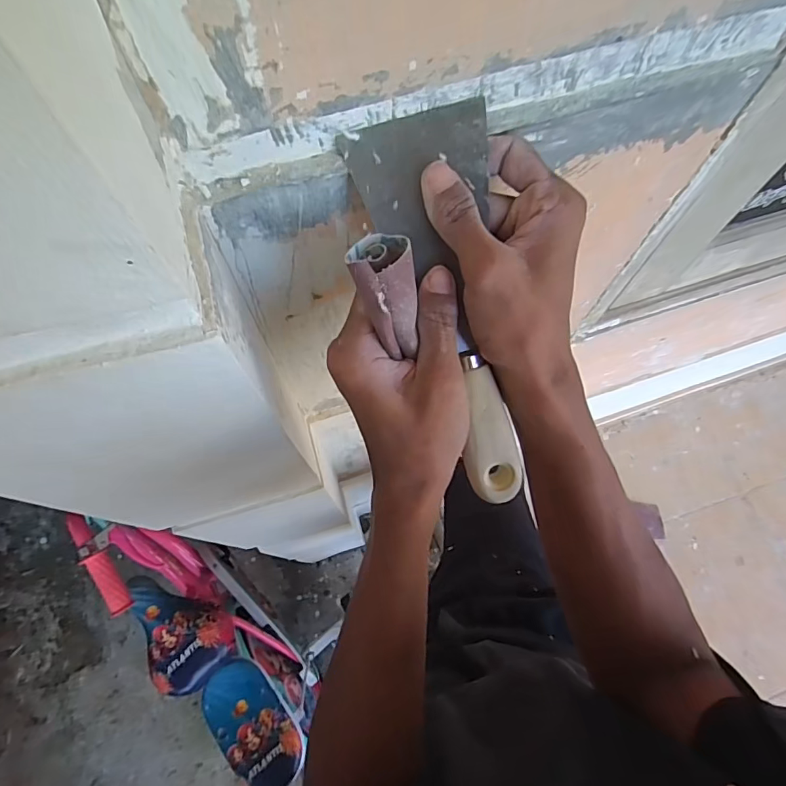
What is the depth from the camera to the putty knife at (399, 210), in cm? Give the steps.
Edges: (450, 103), (492, 505)
Real size across the view ≈ 21.3 cm
Size in pixels = √((492 − 450)² + (505 − 103)²) = 404 px
Focal length ≈ 470 px
Distance from the camera = focal length × real size / size in pixels = 470 × 21.3 / 404 = 24.8 cm
